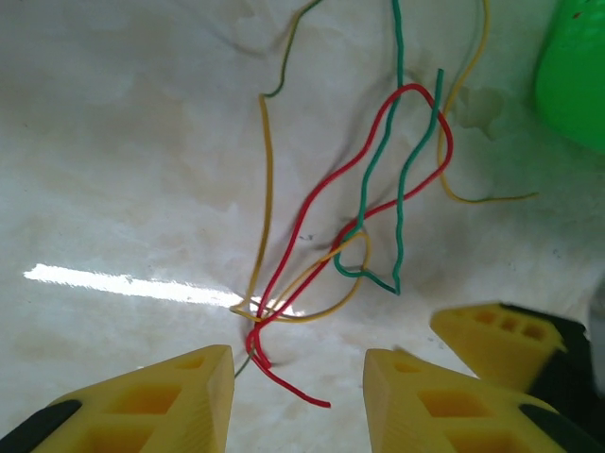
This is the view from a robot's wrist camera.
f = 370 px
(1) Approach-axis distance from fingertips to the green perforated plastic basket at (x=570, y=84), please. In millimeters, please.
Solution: 144
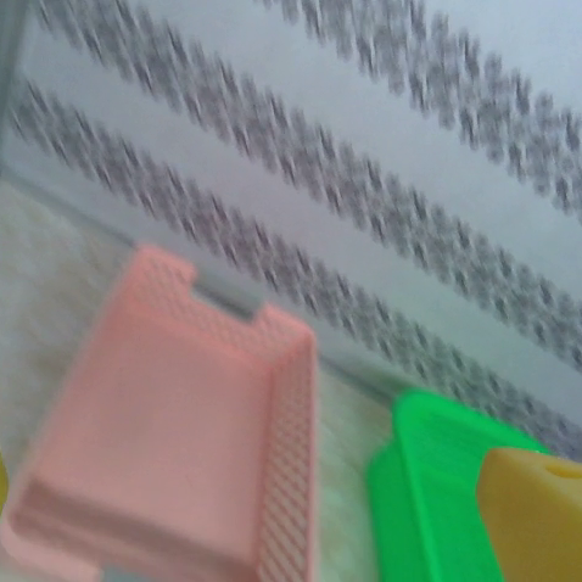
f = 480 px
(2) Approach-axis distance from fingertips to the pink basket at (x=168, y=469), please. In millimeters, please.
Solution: 232
